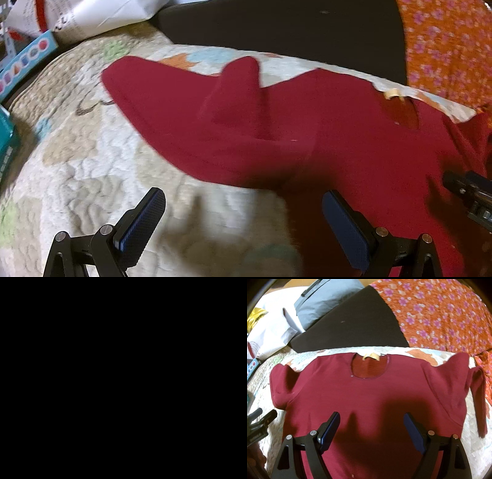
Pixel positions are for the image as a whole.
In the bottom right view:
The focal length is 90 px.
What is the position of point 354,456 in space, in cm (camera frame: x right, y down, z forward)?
(-2.2, 9.4, 10.6)

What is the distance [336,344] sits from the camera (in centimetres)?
36.4

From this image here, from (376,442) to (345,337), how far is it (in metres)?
0.38

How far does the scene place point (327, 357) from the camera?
24.6 cm

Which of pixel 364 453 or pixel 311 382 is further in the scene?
pixel 311 382

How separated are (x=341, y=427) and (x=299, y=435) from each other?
9.4cm

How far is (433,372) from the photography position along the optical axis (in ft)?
0.56

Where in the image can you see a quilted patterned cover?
[476,444]

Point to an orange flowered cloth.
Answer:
[442,317]

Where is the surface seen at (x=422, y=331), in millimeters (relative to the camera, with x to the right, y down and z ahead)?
(198, -214, 271)

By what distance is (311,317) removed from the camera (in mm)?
286

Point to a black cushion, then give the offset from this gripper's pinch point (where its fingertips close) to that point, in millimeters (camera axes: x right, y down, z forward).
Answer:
(351,330), offset (-75, -263, 184)

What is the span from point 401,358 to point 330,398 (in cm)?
19.4

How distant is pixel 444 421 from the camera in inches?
4.40

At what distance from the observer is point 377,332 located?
1.011ft

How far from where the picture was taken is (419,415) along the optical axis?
133 mm

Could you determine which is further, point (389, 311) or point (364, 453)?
point (389, 311)

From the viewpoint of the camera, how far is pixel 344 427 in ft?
0.45

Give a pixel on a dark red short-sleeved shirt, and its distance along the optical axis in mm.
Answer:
(372, 395), 170 mm

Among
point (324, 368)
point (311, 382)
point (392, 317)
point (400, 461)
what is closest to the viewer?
point (400, 461)

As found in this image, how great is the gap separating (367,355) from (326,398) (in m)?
0.15
